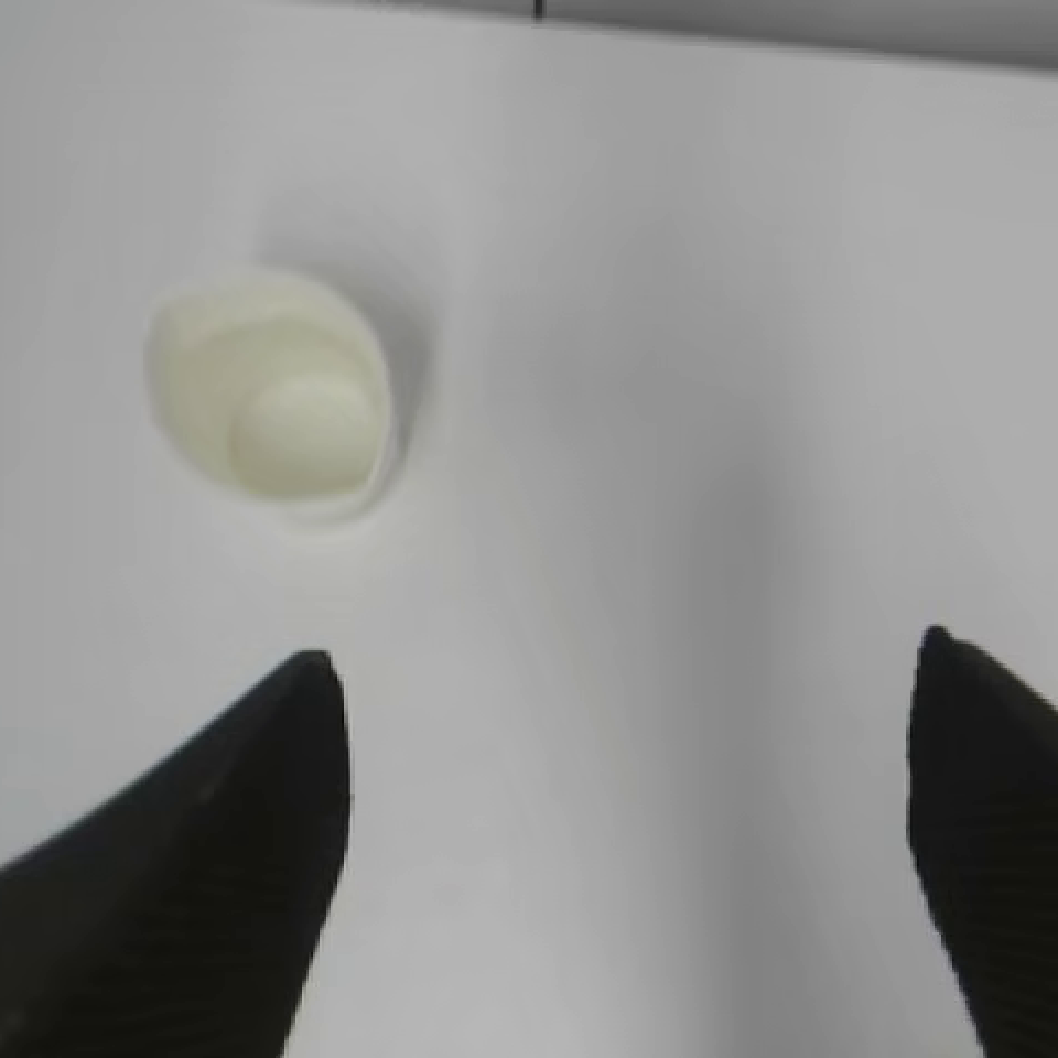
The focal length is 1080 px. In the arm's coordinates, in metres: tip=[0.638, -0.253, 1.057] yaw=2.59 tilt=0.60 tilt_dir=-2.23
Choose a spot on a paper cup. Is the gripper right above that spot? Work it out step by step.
Paper cup: pixel (267, 369)
Spot straight below the gripper: (563, 690)
Offset right in the image ≈ -0.108 m
Offset up in the image ≈ 0.117 m
Image right, in the arm's axes = (cos(yaw), sin(yaw)) = (cos(2.59), sin(2.59)) = (-0.852, 0.524)
Image up, in the arm's axes = (-sin(yaw), cos(yaw)) = (-0.524, -0.852)
Move = offset right × image right + offset up × image up = -0.108 × (-0.852, 0.524) + 0.117 × (-0.524, -0.852) = (0.031, -0.156) m
New position = tip + move = (0.638, -0.253) + (0.031, -0.156) = (0.669, -0.409) m
Length of the move = √(0.031² + (-0.156)²) = 0.159 m
Lined up (within 0.02 m)? 0.159 ≥ 0.02, so no
